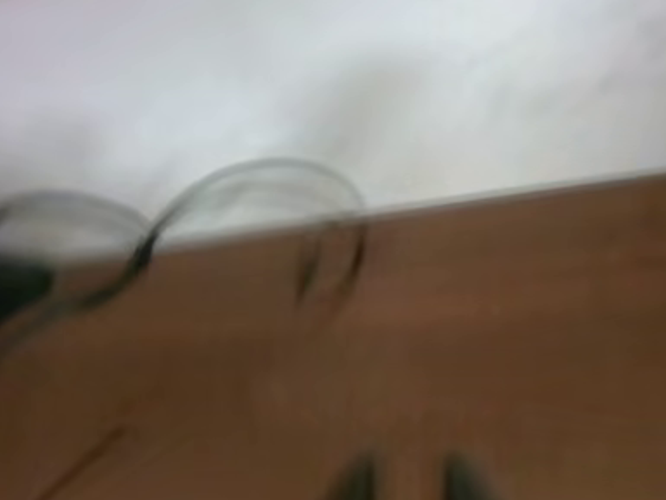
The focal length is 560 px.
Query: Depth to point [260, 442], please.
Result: 23.0 in
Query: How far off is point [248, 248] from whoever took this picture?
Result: 29.1 in
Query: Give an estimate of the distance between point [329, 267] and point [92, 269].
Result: 15.0 in
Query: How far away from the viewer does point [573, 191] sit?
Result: 22.8 in
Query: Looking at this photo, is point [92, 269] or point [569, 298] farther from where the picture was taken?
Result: Point [92, 269]
